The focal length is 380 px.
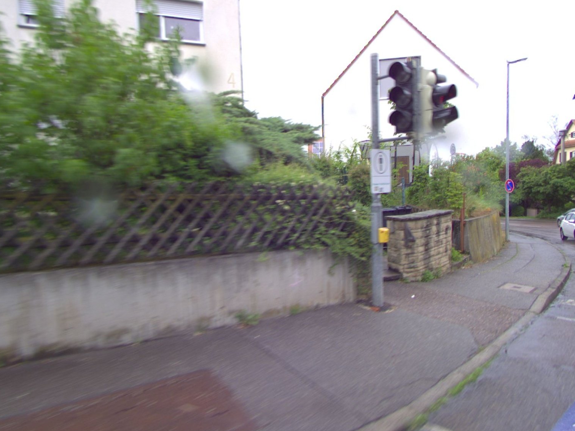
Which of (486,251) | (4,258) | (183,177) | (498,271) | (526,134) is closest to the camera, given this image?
(4,258)

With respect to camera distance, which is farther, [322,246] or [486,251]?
[486,251]

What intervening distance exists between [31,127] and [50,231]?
4.22 feet

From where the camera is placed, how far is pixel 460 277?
25.7 ft

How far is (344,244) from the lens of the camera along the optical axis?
5.34 metres

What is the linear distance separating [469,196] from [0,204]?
1138 cm

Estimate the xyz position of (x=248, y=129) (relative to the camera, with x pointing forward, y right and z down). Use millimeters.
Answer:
(7441, -764, -1625)

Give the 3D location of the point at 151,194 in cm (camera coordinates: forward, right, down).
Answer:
(382, -138, -21)

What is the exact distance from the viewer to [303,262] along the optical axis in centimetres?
490

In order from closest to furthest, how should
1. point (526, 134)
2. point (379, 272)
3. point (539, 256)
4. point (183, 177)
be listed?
1. point (183, 177)
2. point (379, 272)
3. point (539, 256)
4. point (526, 134)

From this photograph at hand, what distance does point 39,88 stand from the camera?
10.6ft

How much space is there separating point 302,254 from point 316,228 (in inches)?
17.4

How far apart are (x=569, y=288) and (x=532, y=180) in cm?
4000

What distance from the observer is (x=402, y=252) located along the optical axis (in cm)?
715

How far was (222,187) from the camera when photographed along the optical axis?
170 inches

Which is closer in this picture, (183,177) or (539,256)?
(183,177)

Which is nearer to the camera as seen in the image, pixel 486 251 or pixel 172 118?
pixel 172 118

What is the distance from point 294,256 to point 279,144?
3228 mm

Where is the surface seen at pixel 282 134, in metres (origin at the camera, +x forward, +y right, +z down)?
(8.54, -0.12, -1.78)

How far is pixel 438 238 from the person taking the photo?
788cm

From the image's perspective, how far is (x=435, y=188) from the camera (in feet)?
38.2

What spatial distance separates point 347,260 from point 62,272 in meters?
3.58

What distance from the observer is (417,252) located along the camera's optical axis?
23.9 ft
